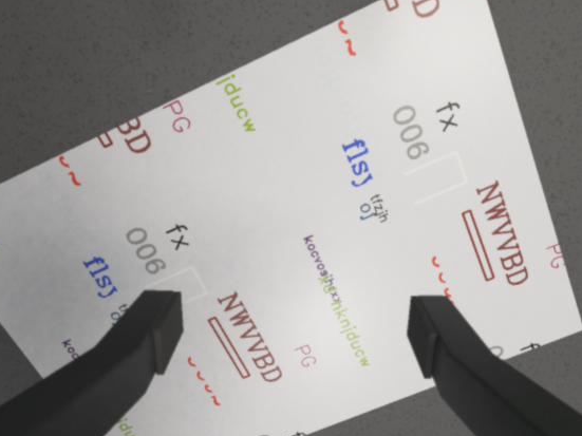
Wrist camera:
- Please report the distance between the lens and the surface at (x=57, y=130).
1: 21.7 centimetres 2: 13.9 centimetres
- 1
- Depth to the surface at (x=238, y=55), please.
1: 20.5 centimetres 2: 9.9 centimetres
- 1
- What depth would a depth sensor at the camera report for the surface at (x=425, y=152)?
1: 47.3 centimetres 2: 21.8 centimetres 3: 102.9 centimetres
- 2
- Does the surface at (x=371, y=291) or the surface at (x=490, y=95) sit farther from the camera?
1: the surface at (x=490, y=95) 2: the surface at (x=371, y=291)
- 2
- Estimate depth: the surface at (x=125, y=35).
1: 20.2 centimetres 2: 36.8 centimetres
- 1
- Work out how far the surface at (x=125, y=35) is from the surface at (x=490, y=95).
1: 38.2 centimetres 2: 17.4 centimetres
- 2
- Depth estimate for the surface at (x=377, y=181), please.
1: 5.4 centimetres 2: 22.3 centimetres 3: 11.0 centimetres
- 2
